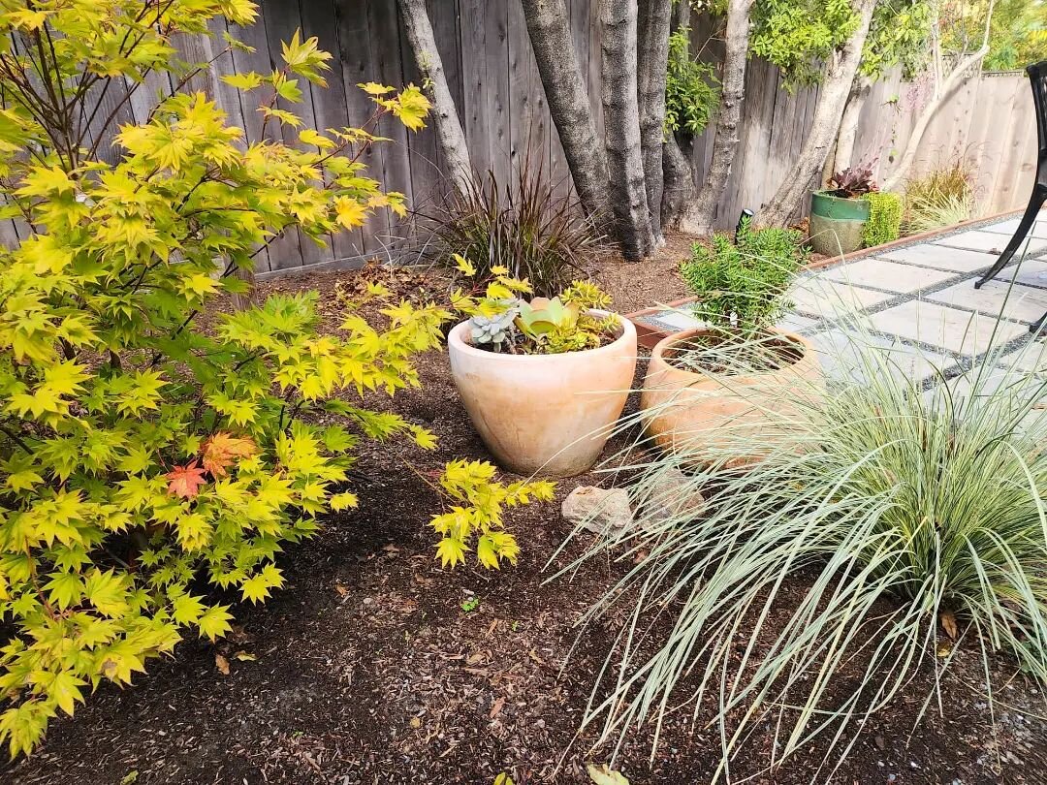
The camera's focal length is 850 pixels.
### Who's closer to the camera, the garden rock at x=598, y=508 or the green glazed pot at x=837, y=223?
The garden rock.

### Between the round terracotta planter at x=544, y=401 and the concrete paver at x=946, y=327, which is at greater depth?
The concrete paver.

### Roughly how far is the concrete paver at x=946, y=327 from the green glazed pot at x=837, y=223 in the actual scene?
1.65 m.

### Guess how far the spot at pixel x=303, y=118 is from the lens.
3.36 m.

